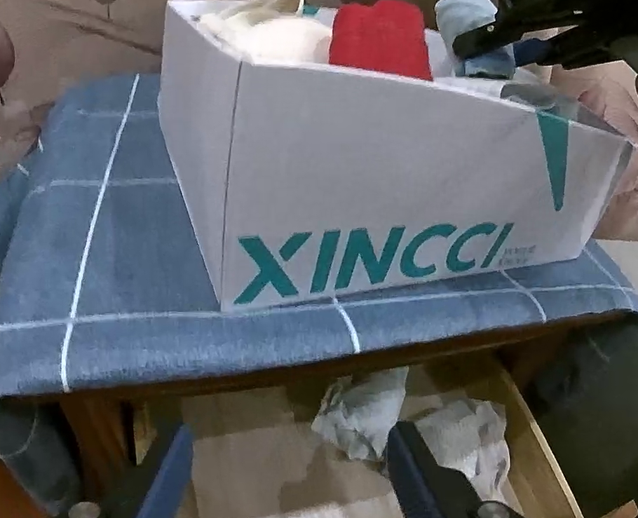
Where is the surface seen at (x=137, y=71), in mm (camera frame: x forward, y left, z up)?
(466, 219, 241)

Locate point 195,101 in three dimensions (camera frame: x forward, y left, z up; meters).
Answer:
(0.188, 0.057, 0.076)

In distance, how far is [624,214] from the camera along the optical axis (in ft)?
2.144

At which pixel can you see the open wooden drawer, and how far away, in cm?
(548, 460), 33.5 cm

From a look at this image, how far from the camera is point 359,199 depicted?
0.580 ft

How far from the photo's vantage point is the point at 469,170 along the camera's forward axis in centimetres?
18.8

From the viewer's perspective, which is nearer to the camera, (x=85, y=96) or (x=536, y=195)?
(x=536, y=195)

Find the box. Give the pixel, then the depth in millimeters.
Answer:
(366, 179), 171 millimeters

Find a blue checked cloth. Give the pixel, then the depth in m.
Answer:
(99,263), 0.203 m

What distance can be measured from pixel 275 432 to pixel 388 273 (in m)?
0.239

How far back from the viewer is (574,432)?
0.394 metres

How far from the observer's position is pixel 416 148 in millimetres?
168

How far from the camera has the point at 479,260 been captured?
24.5cm

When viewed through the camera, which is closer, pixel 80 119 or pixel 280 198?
pixel 280 198

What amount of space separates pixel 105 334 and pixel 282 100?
122 millimetres

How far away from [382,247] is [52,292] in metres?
0.163

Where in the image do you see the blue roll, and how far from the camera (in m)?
(467,15), 0.260 m

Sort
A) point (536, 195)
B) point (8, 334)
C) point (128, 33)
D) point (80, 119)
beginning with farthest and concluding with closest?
point (128, 33), point (80, 119), point (536, 195), point (8, 334)

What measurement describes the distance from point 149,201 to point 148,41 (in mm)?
313

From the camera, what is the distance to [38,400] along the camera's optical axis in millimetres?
153

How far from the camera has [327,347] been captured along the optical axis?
0.605 ft
